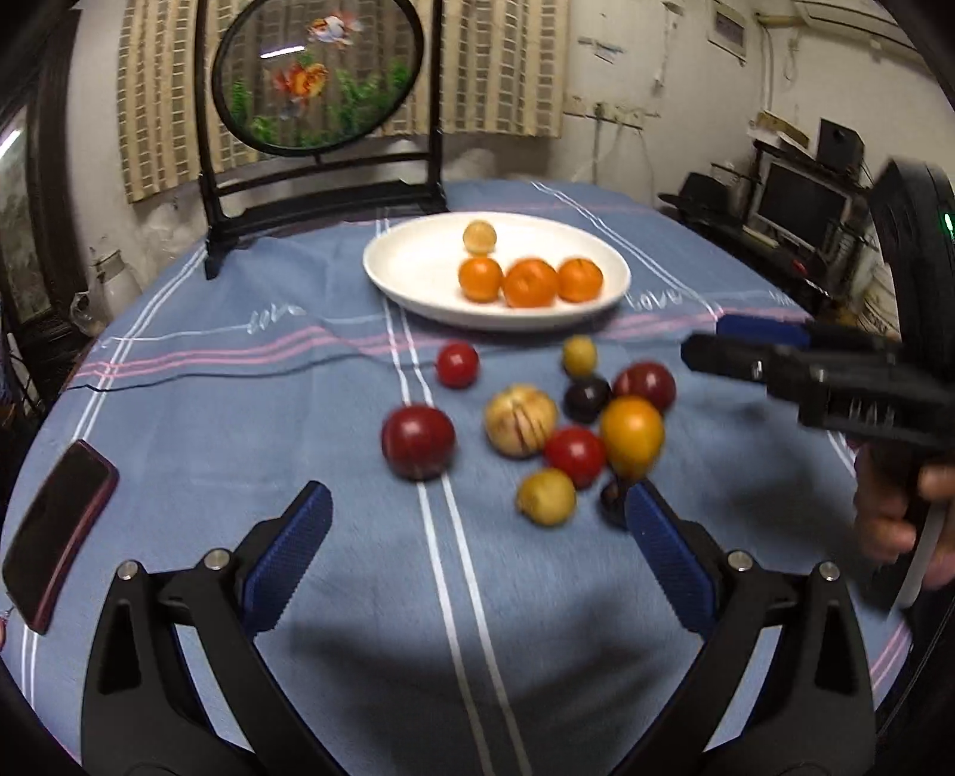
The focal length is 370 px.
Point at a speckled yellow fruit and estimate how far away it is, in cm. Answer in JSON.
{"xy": [548, 494], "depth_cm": 15.7}
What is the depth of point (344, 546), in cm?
15.0
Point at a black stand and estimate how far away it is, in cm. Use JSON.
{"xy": [425, 195], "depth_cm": 49.1}
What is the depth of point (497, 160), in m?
1.055
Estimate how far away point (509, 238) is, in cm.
41.5
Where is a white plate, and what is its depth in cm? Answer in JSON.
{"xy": [412, 262], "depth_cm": 36.1}
